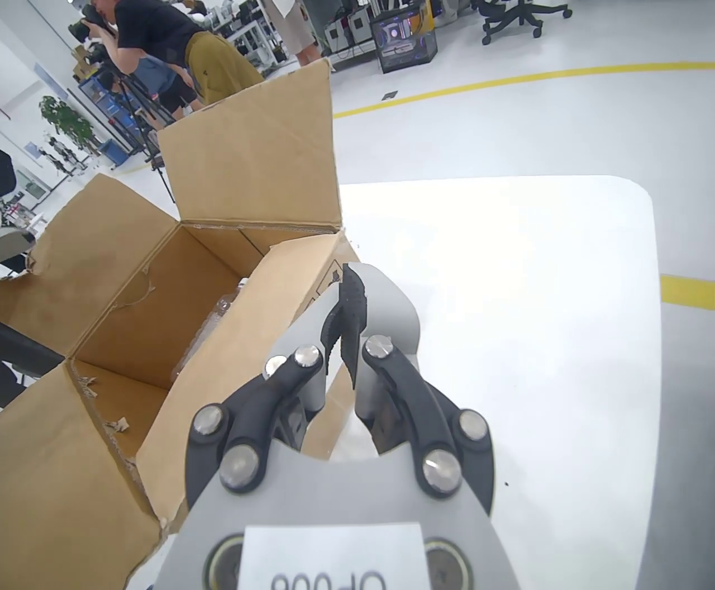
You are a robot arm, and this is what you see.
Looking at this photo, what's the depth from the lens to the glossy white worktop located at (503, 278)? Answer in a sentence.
The glossy white worktop located at (503, 278) is at a depth of 0.31 m.
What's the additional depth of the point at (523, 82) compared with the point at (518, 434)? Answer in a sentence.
Behind the point at (518, 434), at a greater camera distance, sits the point at (523, 82), by 1.34 m.
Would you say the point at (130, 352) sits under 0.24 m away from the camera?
no
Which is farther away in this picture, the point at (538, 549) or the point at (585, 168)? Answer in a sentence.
Between the point at (538, 549) and the point at (585, 168), the one lying at greater depth is the point at (585, 168).
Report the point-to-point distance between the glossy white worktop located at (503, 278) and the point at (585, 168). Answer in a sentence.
Measured point to point, the glossy white worktop located at (503, 278) and the point at (585, 168) are 1.24 m apart.
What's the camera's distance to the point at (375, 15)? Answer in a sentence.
The z-distance from the camera to the point at (375, 15) is 2.38 m.
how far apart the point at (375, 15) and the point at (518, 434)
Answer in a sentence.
The segment joining the point at (375, 15) and the point at (518, 434) has a length of 3.44 m.
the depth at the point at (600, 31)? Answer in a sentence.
Measured from the camera, the point at (600, 31) is 1.57 m away.
